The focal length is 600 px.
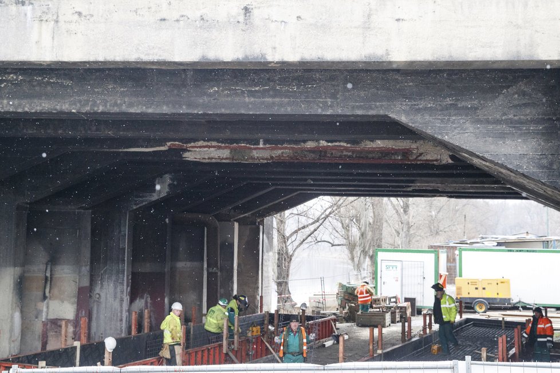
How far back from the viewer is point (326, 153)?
43.7 ft

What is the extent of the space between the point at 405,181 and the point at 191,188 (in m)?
6.93

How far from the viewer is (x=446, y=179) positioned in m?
17.6

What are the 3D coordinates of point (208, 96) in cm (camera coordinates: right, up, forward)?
(-104, 130, 873)

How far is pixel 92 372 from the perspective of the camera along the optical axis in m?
6.24

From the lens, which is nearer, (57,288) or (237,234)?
(57,288)

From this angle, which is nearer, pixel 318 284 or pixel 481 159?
pixel 481 159

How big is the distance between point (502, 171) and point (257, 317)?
12.5 meters

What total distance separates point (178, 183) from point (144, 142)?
5176 millimetres

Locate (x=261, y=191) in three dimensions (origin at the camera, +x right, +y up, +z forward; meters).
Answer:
(-0.71, -0.21, 23.45)

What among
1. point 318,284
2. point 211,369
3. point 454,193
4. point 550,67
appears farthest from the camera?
point 318,284

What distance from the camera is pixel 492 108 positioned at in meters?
8.27

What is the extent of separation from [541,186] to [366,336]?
50.5ft

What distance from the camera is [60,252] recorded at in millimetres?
16953

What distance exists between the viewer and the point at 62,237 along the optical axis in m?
17.0

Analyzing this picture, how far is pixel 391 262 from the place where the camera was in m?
32.6

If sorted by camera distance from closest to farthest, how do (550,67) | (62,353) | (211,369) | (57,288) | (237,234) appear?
1. (211,369)
2. (550,67)
3. (62,353)
4. (57,288)
5. (237,234)

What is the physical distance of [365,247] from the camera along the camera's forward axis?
47.3 meters

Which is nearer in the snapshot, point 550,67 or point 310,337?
point 550,67

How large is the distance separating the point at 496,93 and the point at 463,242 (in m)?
35.0

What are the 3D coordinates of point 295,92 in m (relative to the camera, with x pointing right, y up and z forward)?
(0.22, 1.35, 8.63)

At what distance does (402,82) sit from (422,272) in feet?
81.0

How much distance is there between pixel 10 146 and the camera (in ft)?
41.4
